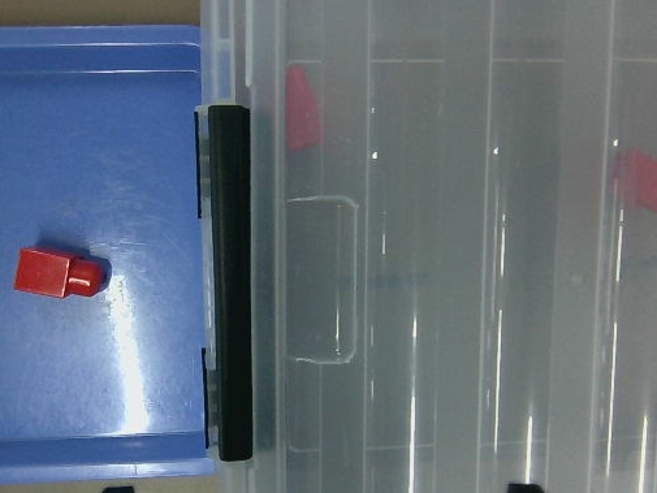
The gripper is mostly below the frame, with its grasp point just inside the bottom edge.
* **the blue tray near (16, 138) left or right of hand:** left
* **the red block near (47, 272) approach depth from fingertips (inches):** 11.0
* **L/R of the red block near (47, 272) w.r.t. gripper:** left
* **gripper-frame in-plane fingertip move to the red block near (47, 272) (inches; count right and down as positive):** (-7.1, -1.2)
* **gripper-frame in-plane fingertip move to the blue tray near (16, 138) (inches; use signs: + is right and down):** (-8.3, -5.0)
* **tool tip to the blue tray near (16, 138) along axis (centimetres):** 30.8
